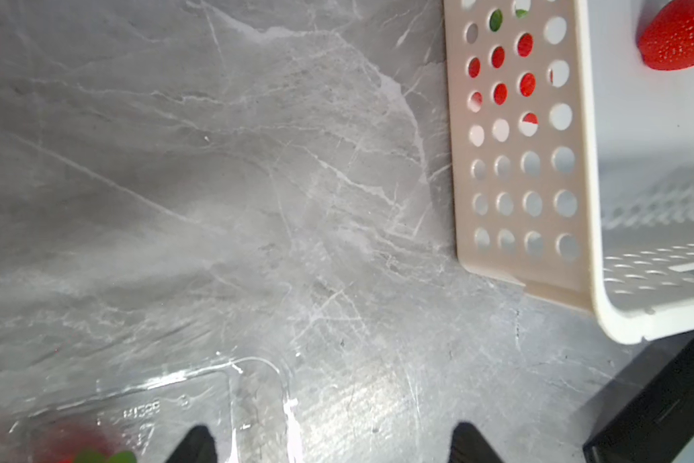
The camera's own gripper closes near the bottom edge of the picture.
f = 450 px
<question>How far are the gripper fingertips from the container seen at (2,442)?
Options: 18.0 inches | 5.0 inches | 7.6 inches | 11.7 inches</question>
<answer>5.0 inches</answer>
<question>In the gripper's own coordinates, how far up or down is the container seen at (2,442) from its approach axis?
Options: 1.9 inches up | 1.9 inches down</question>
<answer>1.9 inches down</answer>
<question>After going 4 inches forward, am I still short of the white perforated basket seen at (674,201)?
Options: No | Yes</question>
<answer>Yes</answer>
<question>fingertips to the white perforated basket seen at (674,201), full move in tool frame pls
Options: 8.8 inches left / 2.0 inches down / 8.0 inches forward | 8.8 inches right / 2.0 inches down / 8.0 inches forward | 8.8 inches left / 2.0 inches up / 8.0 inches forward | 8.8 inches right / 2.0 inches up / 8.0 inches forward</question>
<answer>8.8 inches right / 2.0 inches down / 8.0 inches forward</answer>
